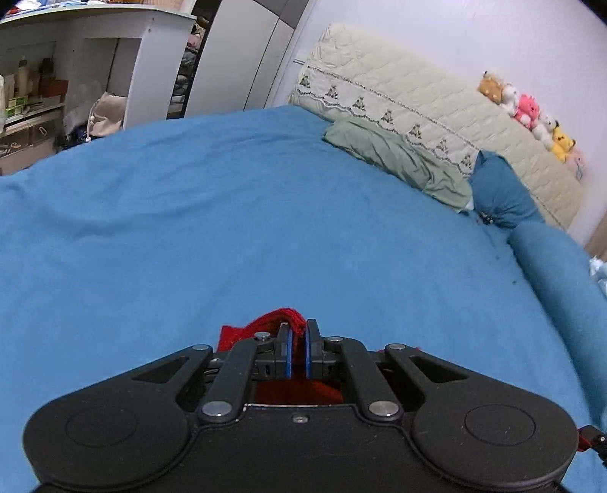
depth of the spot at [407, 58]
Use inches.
Seen from the camera, the spot at [407, 58] lies at a depth of 41.7in.
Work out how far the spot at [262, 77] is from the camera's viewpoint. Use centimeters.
The camera is separated from the spot at [262, 77] by 124.8cm.
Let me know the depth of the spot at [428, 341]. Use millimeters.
The spot at [428, 341] sits 322mm from the camera.
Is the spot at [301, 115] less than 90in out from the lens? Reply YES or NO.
YES
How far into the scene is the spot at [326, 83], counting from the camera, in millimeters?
The estimated depth of the spot at [326, 83] from the camera is 1231mm.
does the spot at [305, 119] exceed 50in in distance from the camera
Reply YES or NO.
NO
